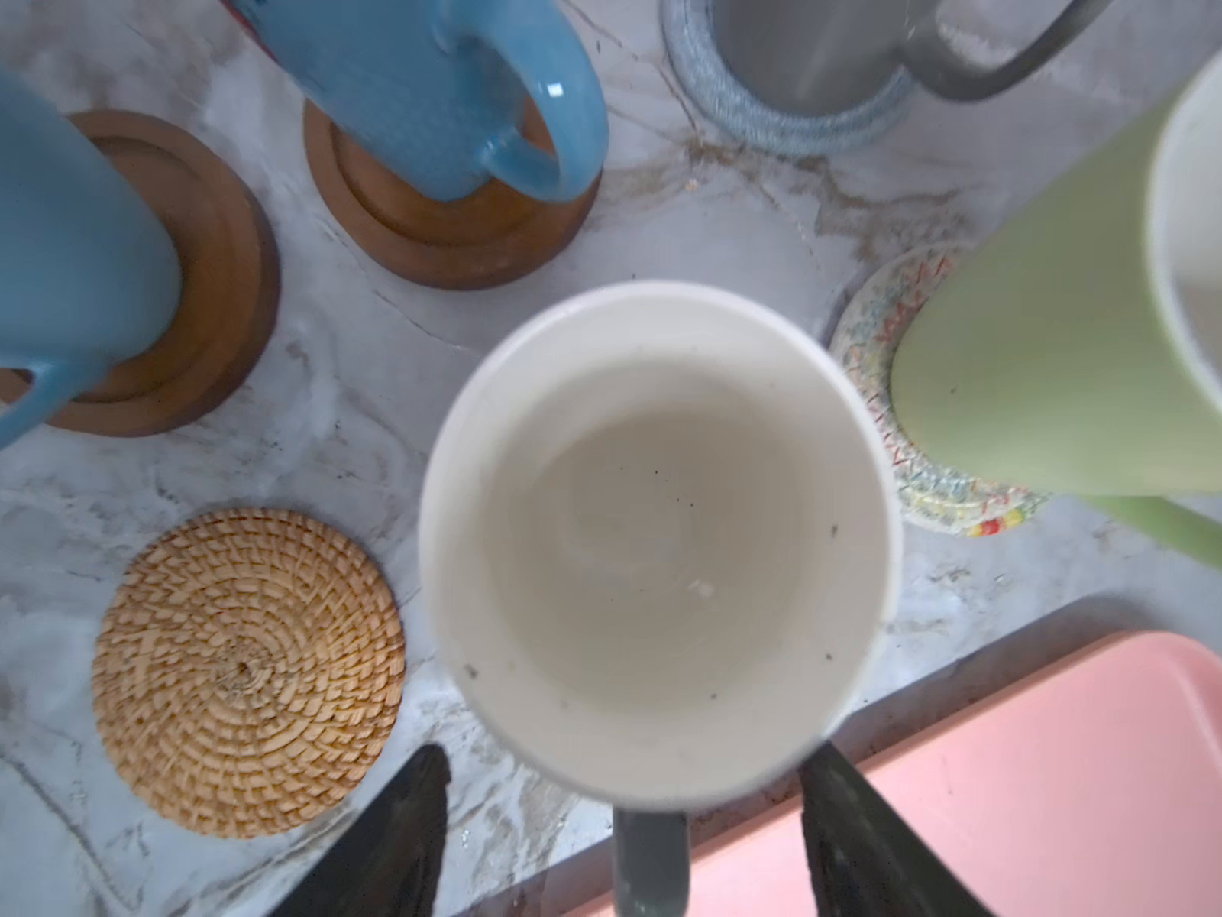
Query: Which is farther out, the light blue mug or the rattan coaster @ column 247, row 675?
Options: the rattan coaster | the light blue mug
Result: the rattan coaster
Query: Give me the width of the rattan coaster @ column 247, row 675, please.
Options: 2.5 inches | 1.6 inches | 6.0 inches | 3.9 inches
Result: 3.9 inches
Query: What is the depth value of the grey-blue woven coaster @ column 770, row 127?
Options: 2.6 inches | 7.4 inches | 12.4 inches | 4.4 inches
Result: 7.4 inches
